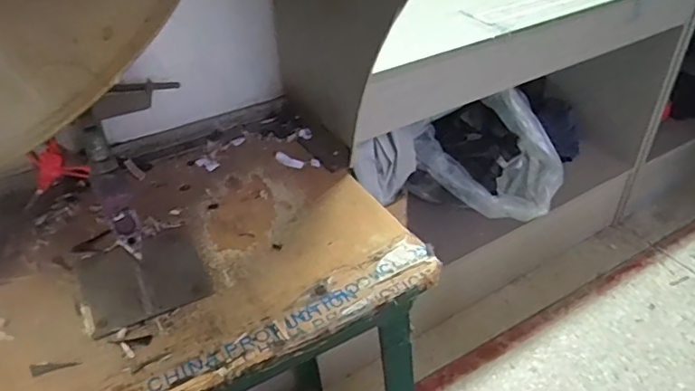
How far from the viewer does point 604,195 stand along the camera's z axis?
1.648m

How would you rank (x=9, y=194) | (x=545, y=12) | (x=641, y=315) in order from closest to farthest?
1. (x=9, y=194)
2. (x=545, y=12)
3. (x=641, y=315)

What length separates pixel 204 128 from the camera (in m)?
0.699

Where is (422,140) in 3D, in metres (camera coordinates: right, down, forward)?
(0.174, -0.128, 1.255)

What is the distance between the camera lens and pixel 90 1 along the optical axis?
30.0cm

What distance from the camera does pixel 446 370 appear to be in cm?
129.8

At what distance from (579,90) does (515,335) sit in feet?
2.328

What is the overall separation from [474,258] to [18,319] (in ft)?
4.070

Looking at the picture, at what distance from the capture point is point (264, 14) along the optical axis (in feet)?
2.170

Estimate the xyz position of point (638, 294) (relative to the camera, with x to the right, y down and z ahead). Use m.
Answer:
(0.794, 0.270, 1.466)

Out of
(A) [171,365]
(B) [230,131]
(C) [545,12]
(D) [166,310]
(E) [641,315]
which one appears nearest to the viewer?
(A) [171,365]

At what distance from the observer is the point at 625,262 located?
156.4cm

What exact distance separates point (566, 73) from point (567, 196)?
408mm

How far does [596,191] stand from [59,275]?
5.119 feet

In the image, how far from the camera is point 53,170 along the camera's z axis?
55.0 centimetres

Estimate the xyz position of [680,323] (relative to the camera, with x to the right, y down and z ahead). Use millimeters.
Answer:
(850, 327, 1373)

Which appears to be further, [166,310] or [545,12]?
[545,12]

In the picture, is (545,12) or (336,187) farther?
(545,12)

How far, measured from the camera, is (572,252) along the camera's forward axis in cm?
163.6

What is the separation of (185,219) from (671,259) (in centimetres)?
151.6

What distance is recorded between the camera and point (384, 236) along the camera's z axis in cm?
53.3

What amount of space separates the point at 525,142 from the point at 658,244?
27.04 inches
